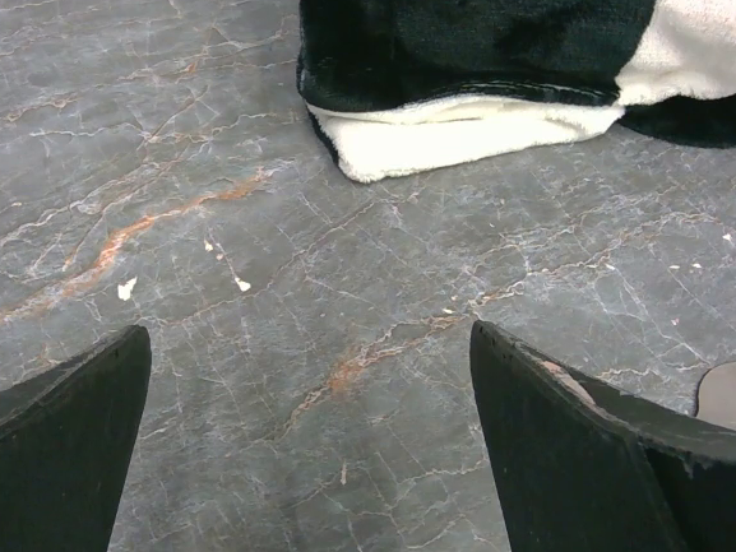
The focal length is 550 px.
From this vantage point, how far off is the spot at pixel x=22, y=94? The spot at pixel x=22, y=94 sits 26.3 cm from the camera.
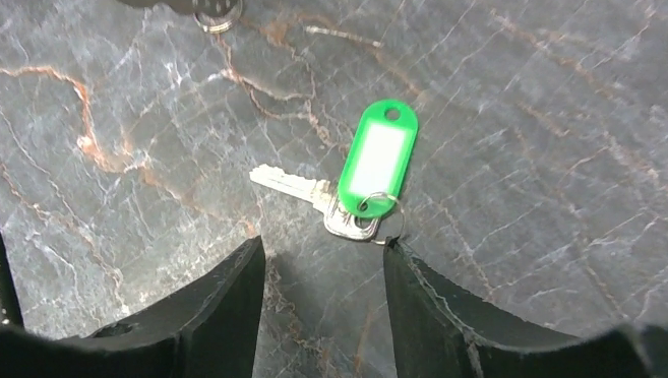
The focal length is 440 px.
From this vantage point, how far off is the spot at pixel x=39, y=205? The spot at pixel x=39, y=205 sits 17.3 cm from the camera.
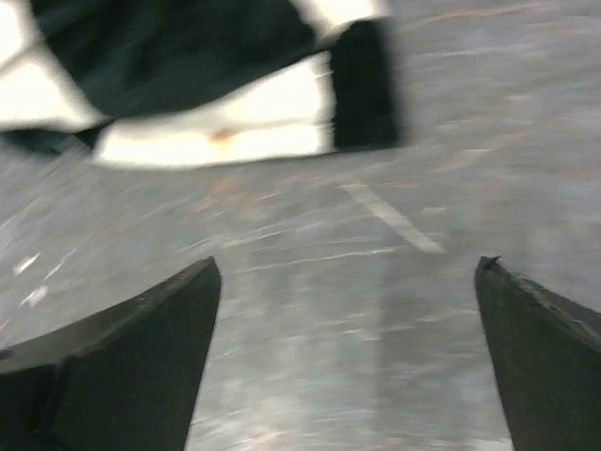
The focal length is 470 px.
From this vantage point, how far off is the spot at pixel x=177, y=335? The spot at pixel x=177, y=335 sits 11.7 cm from the camera.
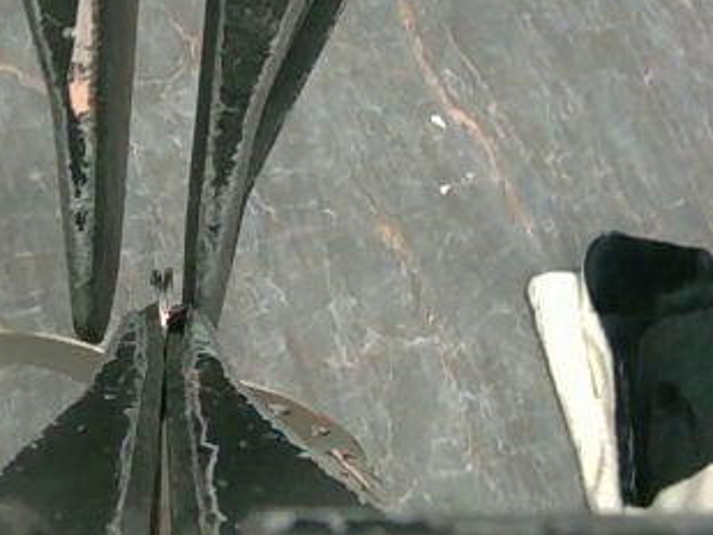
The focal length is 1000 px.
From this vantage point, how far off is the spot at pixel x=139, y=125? The spot at pixel x=139, y=125 sits 49.7 cm from the camera.
